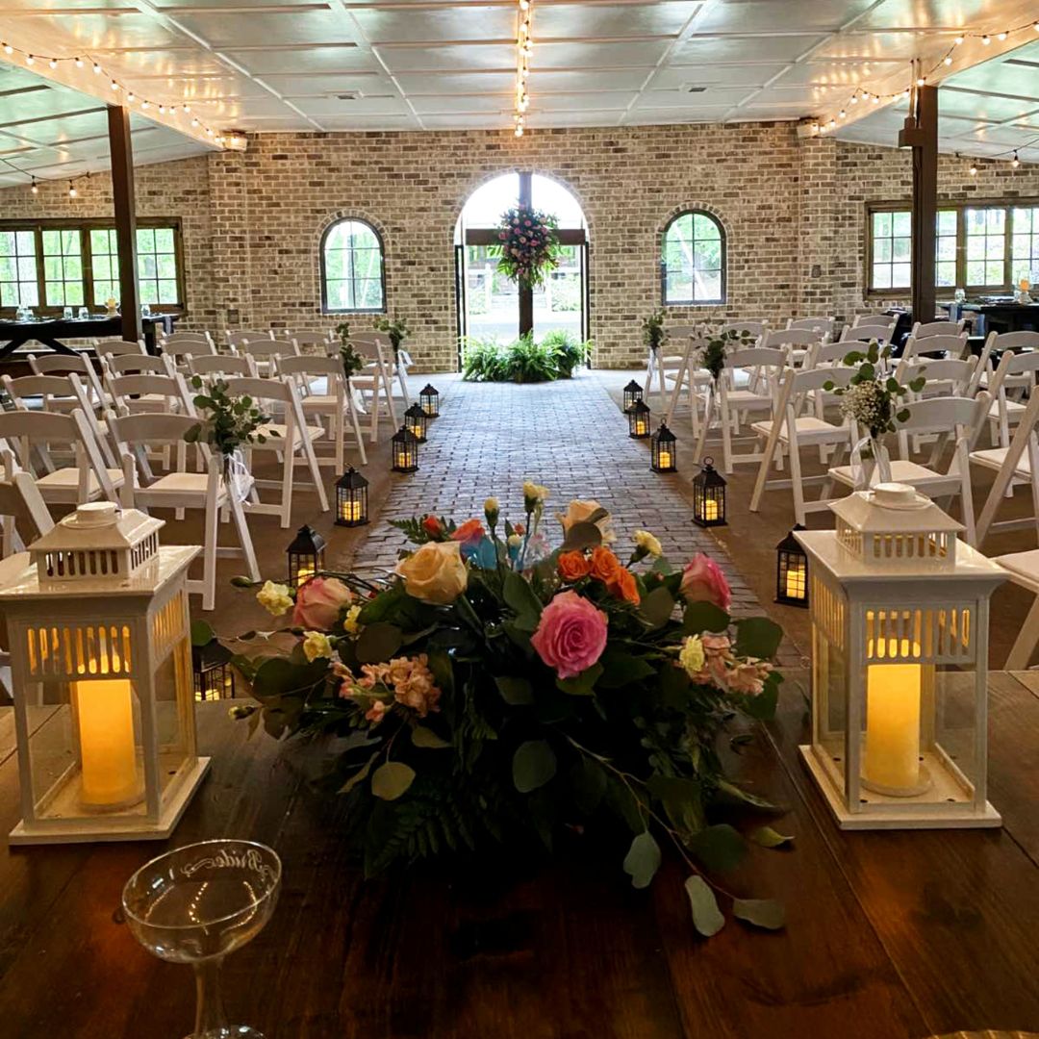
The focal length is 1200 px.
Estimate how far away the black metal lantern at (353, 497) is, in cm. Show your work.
Endpoints: (351, 466), (351, 527)
True size ≈ 34.8 cm
Apparent size = 527 − 466 = 61 px
Distance from the camera = focal length × true size ÷ apparent size = 1200 × 34.8 ÷ 61 = 684.6 cm
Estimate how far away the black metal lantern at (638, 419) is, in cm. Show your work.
Endpoints: (638, 399), (640, 439)
True size ≈ 34.5 cm
Apparent size = √((640 − 638)² + (439 − 399)²) = 40 px
Distance from the camera = focal length × true size ÷ apparent size = 1200 × 34.5 ÷ 40 = 1035.0 cm
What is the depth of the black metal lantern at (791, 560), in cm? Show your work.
Endpoints: (796, 524), (794, 606)
True size ≈ 33.8 cm
Apparent size = √((796 − 794)² + (606 − 524)²) = 82 px
Distance from the camera = focal length × true size ÷ apparent size = 1200 × 33.8 ÷ 82 = 494.6 cm
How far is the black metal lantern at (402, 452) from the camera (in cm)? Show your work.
Endpoints: (403, 425), (403, 473)
True size ≈ 35.2 cm
Apparent size = 473 − 425 = 48 px
Distance from the camera = focal length × true size ÷ apparent size = 1200 × 35.2 ÷ 48 = 880.0 cm
